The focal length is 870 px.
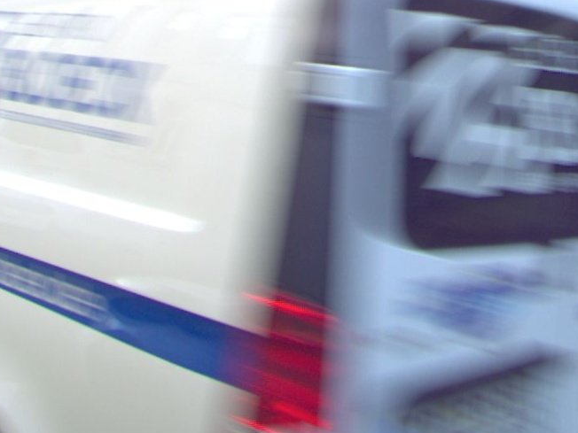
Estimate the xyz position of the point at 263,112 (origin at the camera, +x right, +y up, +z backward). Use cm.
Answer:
(-4, 16, -139)

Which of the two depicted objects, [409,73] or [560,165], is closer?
[409,73]

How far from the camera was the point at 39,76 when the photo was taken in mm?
2177

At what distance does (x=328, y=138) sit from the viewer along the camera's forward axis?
1.51 metres

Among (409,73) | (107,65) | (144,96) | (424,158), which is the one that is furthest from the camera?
(107,65)

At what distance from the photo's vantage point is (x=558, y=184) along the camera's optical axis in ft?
6.24

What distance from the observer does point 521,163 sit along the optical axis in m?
1.79

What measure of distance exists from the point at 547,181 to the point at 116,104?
3.13 ft

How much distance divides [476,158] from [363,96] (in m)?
0.39

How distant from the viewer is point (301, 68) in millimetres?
1543

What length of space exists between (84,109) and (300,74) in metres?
0.84

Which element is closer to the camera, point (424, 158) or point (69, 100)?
point (424, 158)

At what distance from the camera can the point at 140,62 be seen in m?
1.92

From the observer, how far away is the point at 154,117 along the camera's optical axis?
1.74m

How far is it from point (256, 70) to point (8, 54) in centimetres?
108

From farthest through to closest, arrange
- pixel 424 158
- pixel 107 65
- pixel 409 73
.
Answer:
pixel 107 65, pixel 424 158, pixel 409 73

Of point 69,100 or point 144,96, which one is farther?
point 69,100

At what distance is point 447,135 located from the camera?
1.59 meters

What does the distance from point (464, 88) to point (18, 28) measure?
1.22 m

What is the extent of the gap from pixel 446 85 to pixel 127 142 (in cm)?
68

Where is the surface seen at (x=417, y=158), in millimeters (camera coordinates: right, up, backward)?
(243, 105, -1636)

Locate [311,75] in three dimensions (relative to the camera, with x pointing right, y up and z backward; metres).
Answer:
(0.04, 0.23, -1.45)

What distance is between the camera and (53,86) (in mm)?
2100
